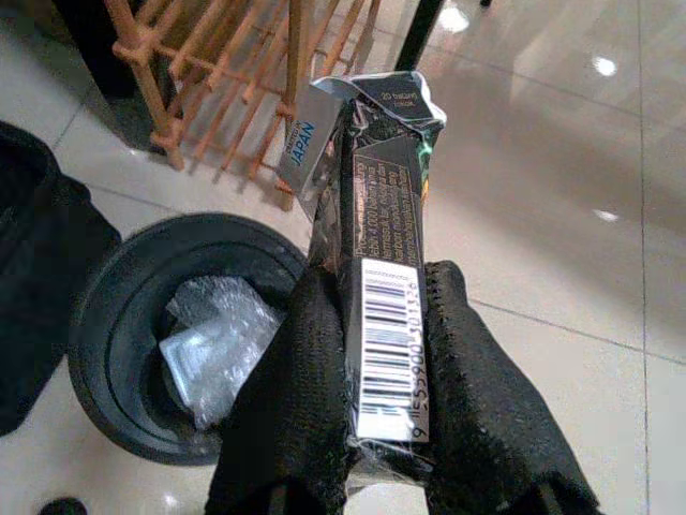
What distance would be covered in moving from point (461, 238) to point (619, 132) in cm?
46.2

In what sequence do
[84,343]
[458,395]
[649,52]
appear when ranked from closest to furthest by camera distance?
[458,395], [84,343], [649,52]

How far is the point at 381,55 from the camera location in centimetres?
89.3

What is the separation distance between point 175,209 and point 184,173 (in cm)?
6.7

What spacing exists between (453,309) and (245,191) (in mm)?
691

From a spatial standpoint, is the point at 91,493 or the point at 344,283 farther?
the point at 91,493

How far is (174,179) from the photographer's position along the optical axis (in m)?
0.72

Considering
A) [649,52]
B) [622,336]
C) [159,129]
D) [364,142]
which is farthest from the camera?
[649,52]

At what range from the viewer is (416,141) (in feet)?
0.34

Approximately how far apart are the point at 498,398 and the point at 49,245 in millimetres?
570

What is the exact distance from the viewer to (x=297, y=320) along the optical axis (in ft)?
0.22

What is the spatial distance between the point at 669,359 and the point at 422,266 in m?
0.91

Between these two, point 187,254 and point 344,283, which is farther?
point 187,254

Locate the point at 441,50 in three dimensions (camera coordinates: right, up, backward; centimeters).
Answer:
(20.5, 43.3, -92.9)

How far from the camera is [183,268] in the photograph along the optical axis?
531 millimetres

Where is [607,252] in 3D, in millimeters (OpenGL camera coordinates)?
(505, -1, -834)

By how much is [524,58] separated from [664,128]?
34.0cm

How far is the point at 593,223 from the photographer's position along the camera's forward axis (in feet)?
2.79

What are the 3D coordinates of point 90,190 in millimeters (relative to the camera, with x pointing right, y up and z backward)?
(-411, 99, -693)

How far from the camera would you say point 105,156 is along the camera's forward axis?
713 mm

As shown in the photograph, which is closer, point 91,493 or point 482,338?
point 482,338

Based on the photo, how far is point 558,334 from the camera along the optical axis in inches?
29.95

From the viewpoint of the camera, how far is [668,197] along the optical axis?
2.936 ft
